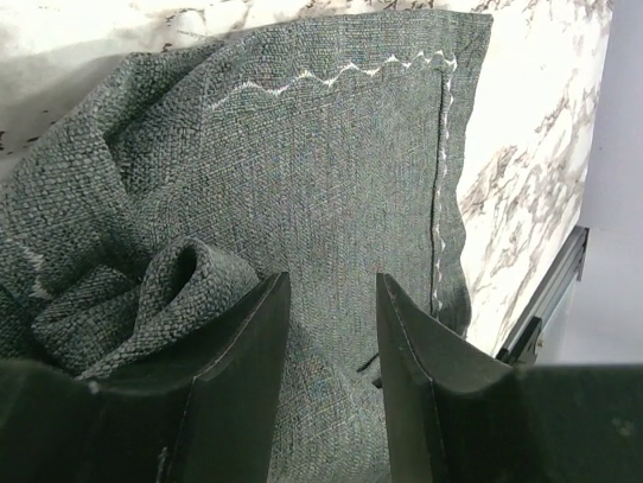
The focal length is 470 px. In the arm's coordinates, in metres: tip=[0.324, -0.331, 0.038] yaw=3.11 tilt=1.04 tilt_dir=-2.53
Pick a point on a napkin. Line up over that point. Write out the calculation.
Napkin: at (324, 137)
Going straight down, the gripper lands at: (284, 268)
Offset right in the picture ≈ 0.020 m
Offset up in the picture ≈ 0.044 m
Picture right, in the arm's axes = (cos(yaw), sin(yaw)) = (cos(3.11), sin(3.11)) = (-1.000, 0.032)
Picture up, in the arm's axes = (-sin(yaw), cos(yaw)) = (-0.032, -1.000)
Move = offset right × picture right + offset up × picture up = 0.020 × (-1.000, 0.032) + 0.044 × (-0.032, -1.000) = (-0.021, -0.043) m
Goal = tip + move = (0.324, -0.331) + (-0.021, -0.043) = (0.303, -0.374) m
Distance to move = √((-0.021)² + (-0.043)²) = 0.048 m
Lined up before moving (within 0.02 m)? 0.048 ≥ 0.02, so no
